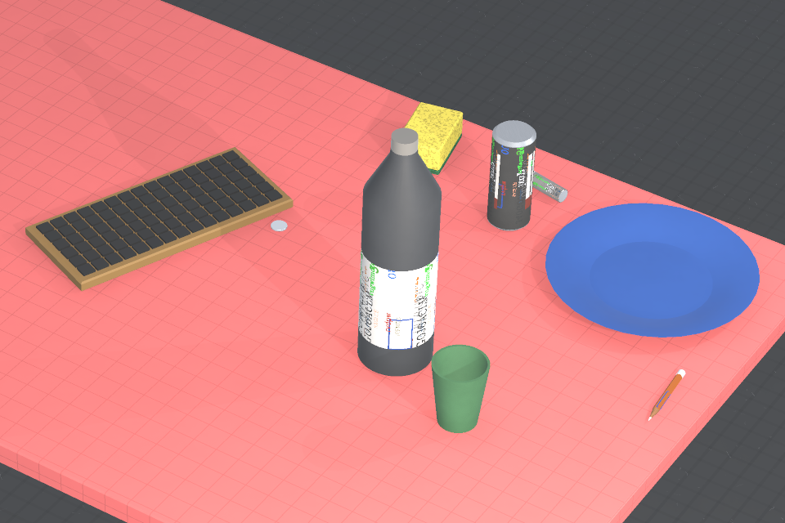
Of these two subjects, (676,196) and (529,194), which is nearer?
(529,194)

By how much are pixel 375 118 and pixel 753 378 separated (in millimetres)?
1079

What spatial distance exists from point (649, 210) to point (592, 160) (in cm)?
142.8

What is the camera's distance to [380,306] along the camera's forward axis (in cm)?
364.0

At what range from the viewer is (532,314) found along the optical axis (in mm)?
3796

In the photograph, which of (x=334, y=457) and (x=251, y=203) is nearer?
(x=334, y=457)

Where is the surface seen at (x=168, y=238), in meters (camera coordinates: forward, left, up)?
(3.858, 0.268, 0.028)

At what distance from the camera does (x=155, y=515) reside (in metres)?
3.505

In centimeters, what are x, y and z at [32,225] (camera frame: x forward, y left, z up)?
(387.4, 43.4, 4.4)

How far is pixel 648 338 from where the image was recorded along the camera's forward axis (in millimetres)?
3768

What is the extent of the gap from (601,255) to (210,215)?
475 mm

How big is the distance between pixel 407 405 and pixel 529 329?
7.91 inches

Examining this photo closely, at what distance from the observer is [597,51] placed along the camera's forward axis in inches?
220.63

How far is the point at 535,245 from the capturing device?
3.898m

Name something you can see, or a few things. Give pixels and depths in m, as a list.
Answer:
- can (511,175): 3.861 m
- sponge (436,134): 4.004 m

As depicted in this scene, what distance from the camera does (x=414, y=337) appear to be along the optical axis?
3670 millimetres

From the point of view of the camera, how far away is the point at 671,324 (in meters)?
3.776

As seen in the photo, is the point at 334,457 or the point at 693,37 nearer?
the point at 334,457
